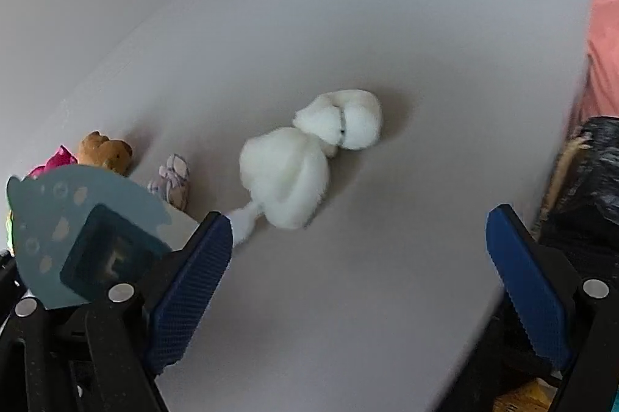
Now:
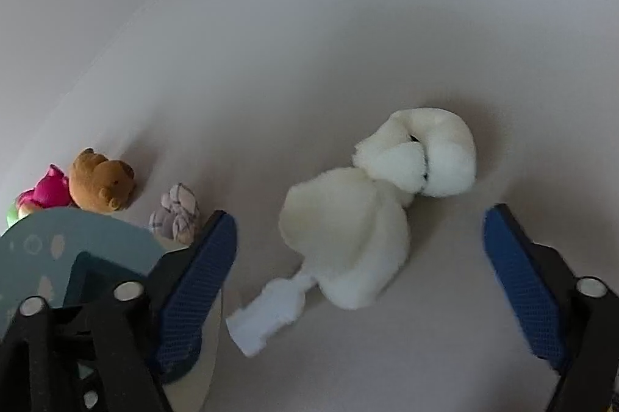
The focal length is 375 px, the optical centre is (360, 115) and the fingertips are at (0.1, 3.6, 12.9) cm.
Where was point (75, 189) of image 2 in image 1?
[84, 160]
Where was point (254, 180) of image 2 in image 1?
[230, 147]
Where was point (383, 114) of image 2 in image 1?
[319, 93]
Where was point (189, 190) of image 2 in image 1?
[182, 159]
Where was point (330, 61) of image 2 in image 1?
[290, 64]
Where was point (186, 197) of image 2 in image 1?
[179, 164]
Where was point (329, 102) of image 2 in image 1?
[285, 93]
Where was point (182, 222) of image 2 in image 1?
[174, 182]
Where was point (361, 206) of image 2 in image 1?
[295, 152]
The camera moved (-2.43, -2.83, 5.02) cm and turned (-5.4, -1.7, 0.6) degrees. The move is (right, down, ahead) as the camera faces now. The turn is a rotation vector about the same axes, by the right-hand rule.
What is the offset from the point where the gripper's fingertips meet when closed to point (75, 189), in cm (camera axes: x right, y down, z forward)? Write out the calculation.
Same point in image 1: (84, 160)
Lens distortion: too large to triangulate
Estimated depth ≈ 16.7 cm
Right of the camera ≈ -16.4 cm
Down from the camera ≈ 4.3 cm
From the fingertips = (right, down, depth) − fingertips = (-16.4, 4.3, 16.7) − (0.1, 3.6, 12.9) = (-16.5, 0.7, 3.8) cm
Is that point where the fingertips would close? no
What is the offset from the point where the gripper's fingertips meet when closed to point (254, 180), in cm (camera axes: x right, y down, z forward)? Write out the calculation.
Same point in image 1: (230, 147)
Lens distortion: small
Corrected for the turn = (230, 147) rotated by (5.4, 1.7, -0.6) degrees = (243, 113)
Shift in y = 113 − 180 = -67 px
Pixels from centre = 113 − 115 = -2 px
Depth = (focal length × move down − pixels from centre × move ahead) / shift = (375 × (-2.83) − (-2) × 5.02) / (-67) = (-1061.25 − (-10.04)) / (-67) = -1051.21 / (-67) = 15.7 cm
Right of the camera ≈ -4.6 cm
Down from the camera ≈ 2.8 cm
From the fingertips = (right, down, depth) − fingertips = (-4.6, 2.8, 15.7) − (0.1, 3.6, 12.9) = (-4.7, -0.8, 2.8) cm
Is that point where the fingertips would close? no
